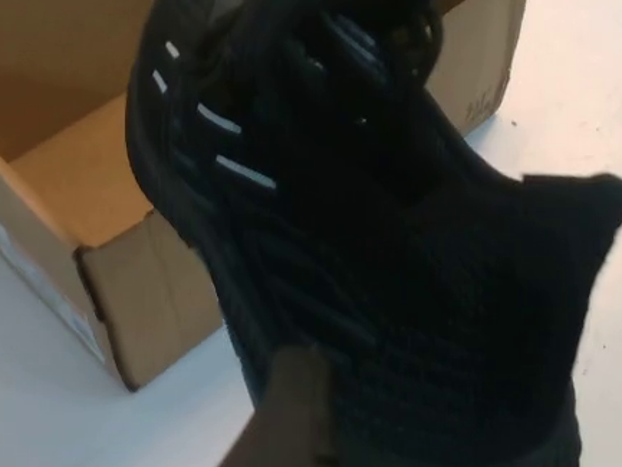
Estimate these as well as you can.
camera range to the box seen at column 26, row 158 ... 23.3 inches.
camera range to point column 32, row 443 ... 18.1 inches.
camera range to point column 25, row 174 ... 22.9 inches.
